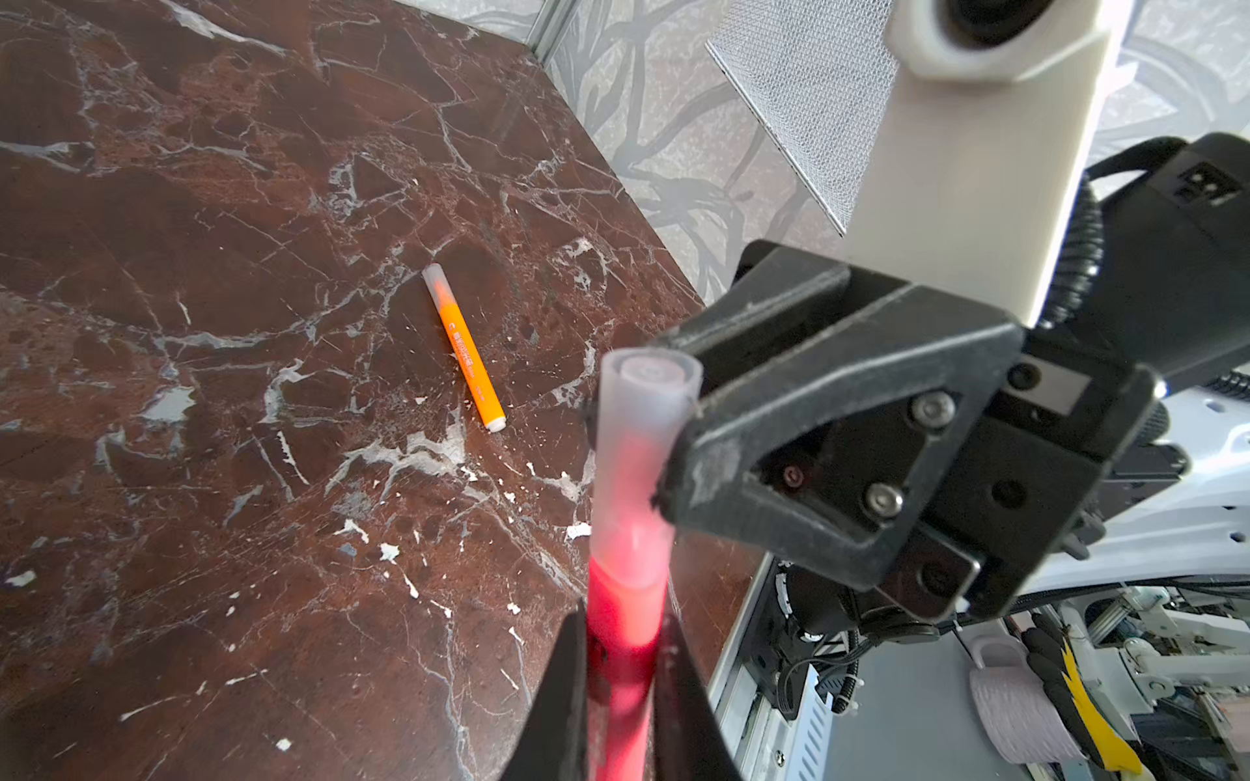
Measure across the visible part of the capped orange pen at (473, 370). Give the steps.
Physical span ≈ 13.6 cm
Edges: (430, 264), (498, 431)
Span in the image = √((498 − 430)² + (431 − 264)²) = 180 px
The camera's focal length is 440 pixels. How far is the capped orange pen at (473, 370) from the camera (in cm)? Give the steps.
Distance = focal length × physical span ÷ span in the image = 440 × 13.6 ÷ 180 = 33.2 cm
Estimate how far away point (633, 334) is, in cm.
49.4
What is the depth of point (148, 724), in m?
0.170
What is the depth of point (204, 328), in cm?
24.0
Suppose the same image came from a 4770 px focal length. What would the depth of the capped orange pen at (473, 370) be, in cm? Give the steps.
Distance = focal length × physical span ÷ span in the image = 4770 × 13.6 ÷ 180 = 360.4 cm
